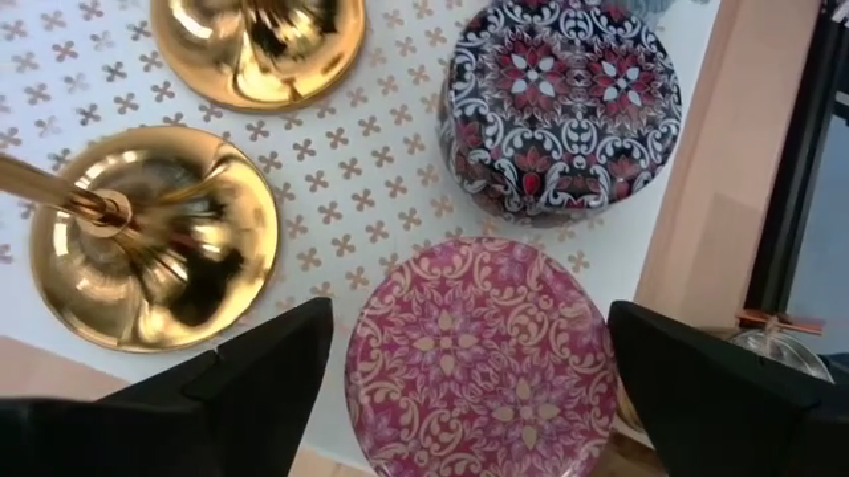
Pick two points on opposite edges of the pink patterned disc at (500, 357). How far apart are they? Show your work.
Physical size ≈ 5.9 cm
Endpoints: (346, 357), (613, 357)
Size in pixels = 613 - 346 = 267 px
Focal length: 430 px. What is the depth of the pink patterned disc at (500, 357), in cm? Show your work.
Depth = focal length × physical size / size in pixels = 430 × 5.9 / 267 = 9.5 cm
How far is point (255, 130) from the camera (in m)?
0.138
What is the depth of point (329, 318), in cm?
10.6
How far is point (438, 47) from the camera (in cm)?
15.1
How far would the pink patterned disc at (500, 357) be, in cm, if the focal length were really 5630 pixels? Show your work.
Depth = focal length × physical size / size in pixels = 5630 × 5.9 / 267 = 124.4 cm
